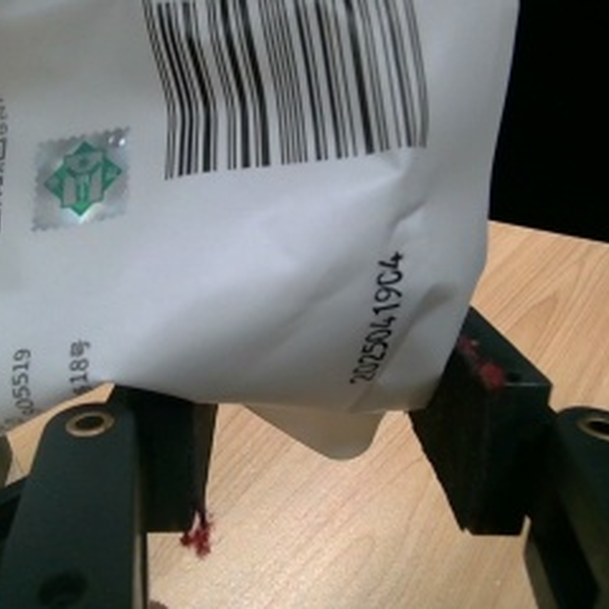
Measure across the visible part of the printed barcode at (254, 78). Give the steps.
Actual size: about 2.7 cm
Endpoints: (164, 88), (418, 60)
Size in the image = sqrt((418 - 164)^2 + (88 - 60)^2) = 256 px
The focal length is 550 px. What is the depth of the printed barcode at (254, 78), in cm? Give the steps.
Depth = focal length * actual size / size in the image = 550 * 2.7 / 256 = 5.8 cm
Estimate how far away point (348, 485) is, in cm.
20.9
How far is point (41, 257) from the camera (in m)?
0.066
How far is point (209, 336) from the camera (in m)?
0.063
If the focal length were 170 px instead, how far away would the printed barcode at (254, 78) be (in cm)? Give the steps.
Depth = focal length * actual size / size in the image = 170 * 2.7 / 256 = 1.8 cm
